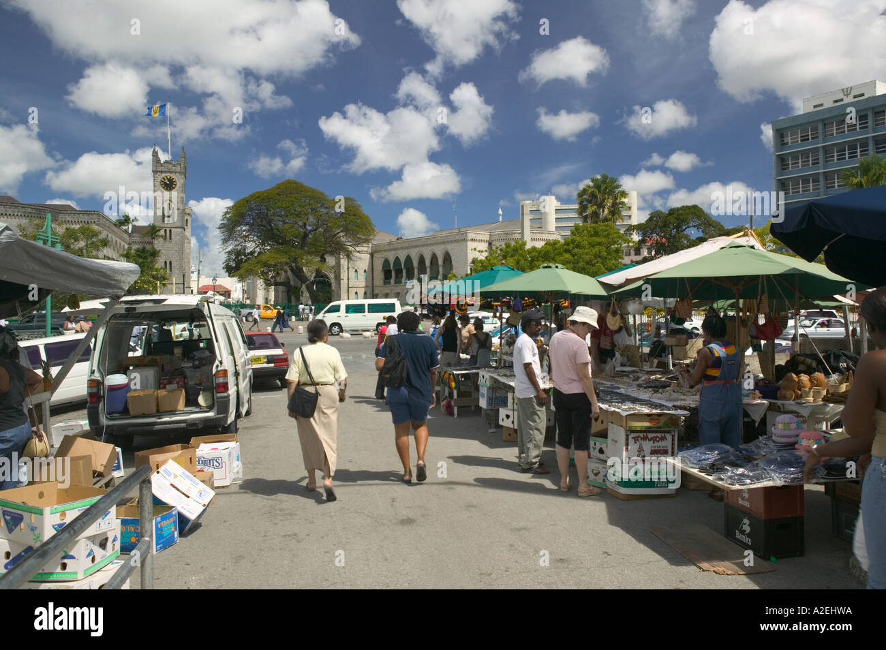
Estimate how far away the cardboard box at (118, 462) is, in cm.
614.1
